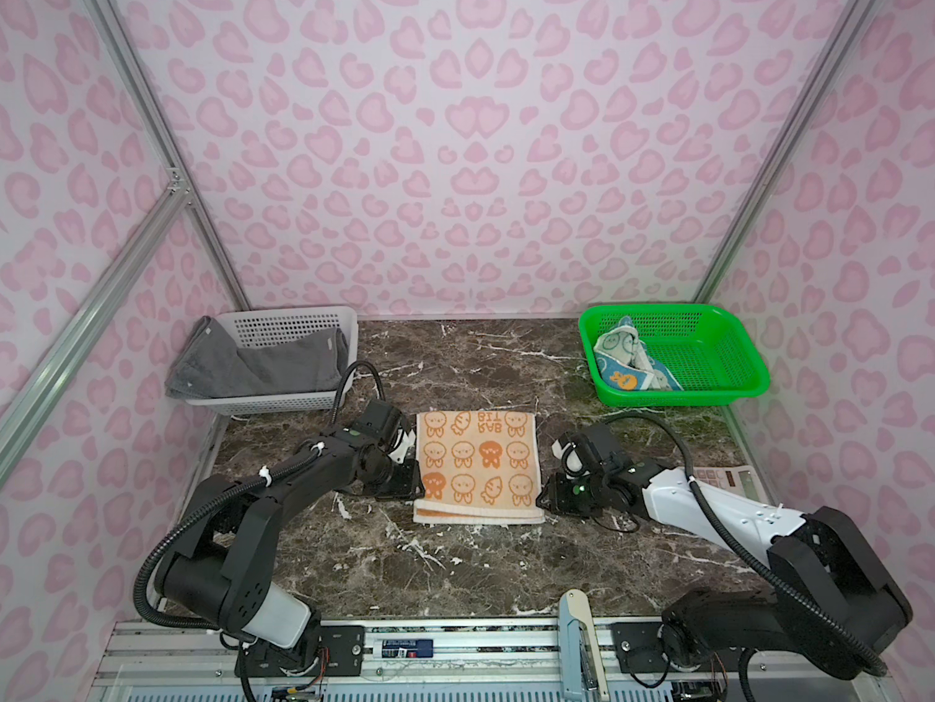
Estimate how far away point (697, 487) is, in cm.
56.5
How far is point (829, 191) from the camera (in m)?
0.83
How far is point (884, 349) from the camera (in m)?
0.74
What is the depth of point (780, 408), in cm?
96.2
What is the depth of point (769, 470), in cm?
99.6
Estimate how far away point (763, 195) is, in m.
0.97
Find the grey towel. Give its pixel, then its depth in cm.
(207, 364), 97.7 cm
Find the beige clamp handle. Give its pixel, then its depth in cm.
(574, 609), 75.6 cm
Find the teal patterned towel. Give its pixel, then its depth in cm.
(624, 363), 106.2 cm
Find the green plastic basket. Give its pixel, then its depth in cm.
(715, 361), 112.3 cm
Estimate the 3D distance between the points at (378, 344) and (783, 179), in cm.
94.8
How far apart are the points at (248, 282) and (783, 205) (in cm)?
121.4
